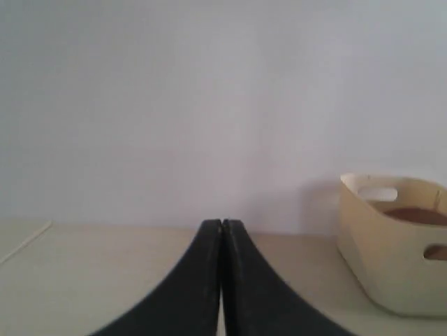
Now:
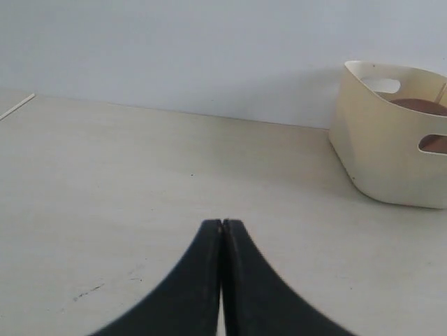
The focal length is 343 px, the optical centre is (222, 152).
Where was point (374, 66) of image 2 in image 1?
[369, 177]
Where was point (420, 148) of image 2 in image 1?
[425, 256]
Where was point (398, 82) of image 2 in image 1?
[395, 190]
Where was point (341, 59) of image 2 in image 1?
[338, 172]
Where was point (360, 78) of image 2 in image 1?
[356, 191]
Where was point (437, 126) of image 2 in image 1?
[434, 236]
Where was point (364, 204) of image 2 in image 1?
[381, 319]
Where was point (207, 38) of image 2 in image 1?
[214, 160]
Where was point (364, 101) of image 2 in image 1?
[363, 213]
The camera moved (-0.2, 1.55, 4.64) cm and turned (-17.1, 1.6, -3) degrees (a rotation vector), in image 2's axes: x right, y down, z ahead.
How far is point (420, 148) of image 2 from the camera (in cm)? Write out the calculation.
Same point in image 1: (425, 256)
Lens distortion: small
With the camera's turn undone = (425, 256) rotated by (17.1, -1.6, 3) degrees = (400, 159)
Parallax in x = 400 - 420 = -20 px
Pixels from centre = 400 - 222 = 178 px
Depth = (focal length · move right - pixels from centre · move ahead) / parallax = (343 · (-0.2) - 178 · 4.64) / (-20) = (-68.6 - 825.92) / (-20) = -894.52 / (-20) = 44.7 cm
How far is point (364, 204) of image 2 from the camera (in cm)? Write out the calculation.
Same point in image 1: (381, 319)
Lens distortion: small
With the camera's turn undone = (381, 319) rotated by (17.1, -1.6, 3) degrees = (350, 211)
Parallax in x = 350 - 364 = -14 px
Pixels from centre = 350 - 222 = 128 px
Depth = (focal length · move right - pixels from centre · move ahead) / parallax = (343 · (-0.2) - 128 · 4.64) / (-14) = (-68.6 - 593.92) / (-14) = -662.52 / (-14) = 47.3 cm
